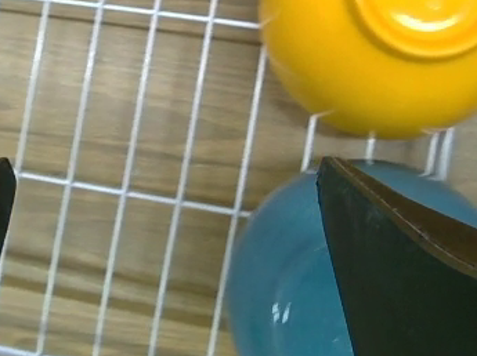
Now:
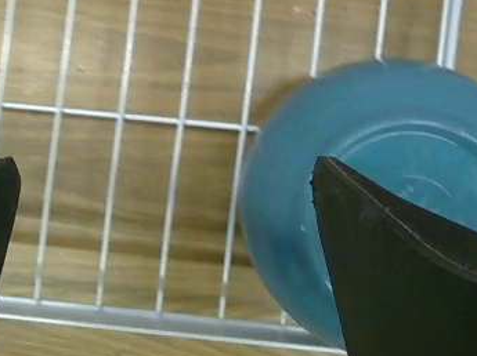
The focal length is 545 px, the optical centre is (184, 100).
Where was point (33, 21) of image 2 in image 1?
[56, 88]
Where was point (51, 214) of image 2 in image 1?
[59, 268]
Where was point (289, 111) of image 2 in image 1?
[268, 207]
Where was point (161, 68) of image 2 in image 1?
[167, 139]
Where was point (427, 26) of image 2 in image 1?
hidden
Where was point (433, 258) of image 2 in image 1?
on the gripper
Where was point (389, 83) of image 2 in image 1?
hidden
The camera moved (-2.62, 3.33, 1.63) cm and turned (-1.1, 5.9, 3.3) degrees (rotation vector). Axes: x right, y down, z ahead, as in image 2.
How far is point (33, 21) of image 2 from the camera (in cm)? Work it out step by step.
Same point in image 1: (56, 88)
Lens distortion: small
With the camera's turn undone = (56, 88) rotated by (1.1, -5.9, -3.3) degrees = (-6, 86)
Disparity in y = 86 - 21 = 65 px
Pixels from centre = 86 - 100 = -14 px
Depth = (focal length · move down - pixels from centre · move ahead) / disparity = (545 · 3.33 - (-14) · 1.63) / 65 = (1814.85 - (-22.82)) / 65 = 1837.67 / 65 = 28.3 cm
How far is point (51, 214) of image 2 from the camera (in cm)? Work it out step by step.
Same point in image 1: (59, 268)
Lens distortion: small
With the camera's turn undone = (59, 268) rotated by (1.1, -5.9, -3.3) degrees = (9, 270)
Disparity in y = 270 - 214 = 56 px
Pixels from centre = 270 - 100 = 170 px
Depth = (focal length · move down - pixels from centre · move ahead) / disparity = (545 · 3.33 - 170 · 1.63) / 56 = (1814.85 - 277.1) / 56 = 1537.75 / 56 = 27.5 cm
